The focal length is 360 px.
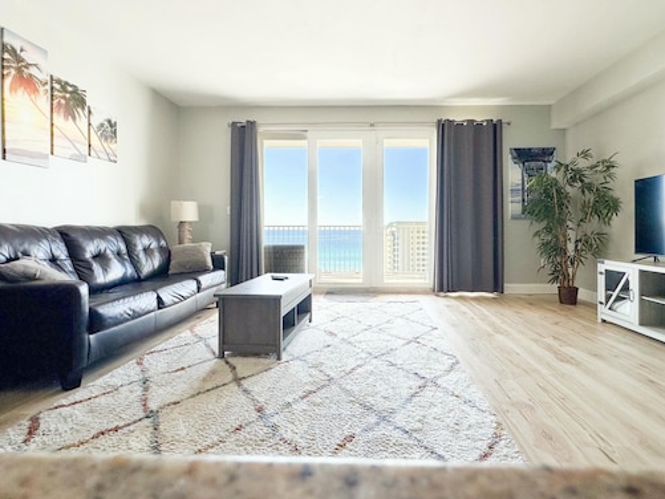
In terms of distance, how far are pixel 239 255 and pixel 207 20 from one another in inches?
110

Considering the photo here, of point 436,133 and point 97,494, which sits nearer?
point 97,494

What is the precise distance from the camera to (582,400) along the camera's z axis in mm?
1817

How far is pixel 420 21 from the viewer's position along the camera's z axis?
9.09 feet

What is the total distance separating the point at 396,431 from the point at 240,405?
0.79m

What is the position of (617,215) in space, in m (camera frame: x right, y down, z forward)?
(3.15, -0.38, 3.62)

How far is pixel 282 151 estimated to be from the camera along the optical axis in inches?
201

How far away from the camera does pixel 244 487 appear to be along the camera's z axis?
0.22 metres

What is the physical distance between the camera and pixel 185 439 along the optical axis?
5.32 ft

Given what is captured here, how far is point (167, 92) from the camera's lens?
452 cm

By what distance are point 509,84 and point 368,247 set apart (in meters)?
2.65

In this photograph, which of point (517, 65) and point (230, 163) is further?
point (230, 163)

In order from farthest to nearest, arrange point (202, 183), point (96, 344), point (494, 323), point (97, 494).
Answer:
point (202, 183)
point (494, 323)
point (96, 344)
point (97, 494)

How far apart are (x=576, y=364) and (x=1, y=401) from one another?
11.0 ft

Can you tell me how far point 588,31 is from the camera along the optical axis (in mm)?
2749

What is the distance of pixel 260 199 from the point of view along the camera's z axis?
4.87m

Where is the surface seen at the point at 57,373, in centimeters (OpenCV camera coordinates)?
(-150, 67, 215)

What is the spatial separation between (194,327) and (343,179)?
2689 mm

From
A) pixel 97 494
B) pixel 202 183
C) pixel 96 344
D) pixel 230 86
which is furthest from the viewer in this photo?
pixel 202 183

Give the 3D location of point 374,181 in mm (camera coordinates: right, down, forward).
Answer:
(604, -953, 4796)

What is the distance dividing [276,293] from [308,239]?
2.57 metres

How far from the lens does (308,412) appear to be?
1.80 m

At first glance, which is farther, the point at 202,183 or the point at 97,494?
the point at 202,183
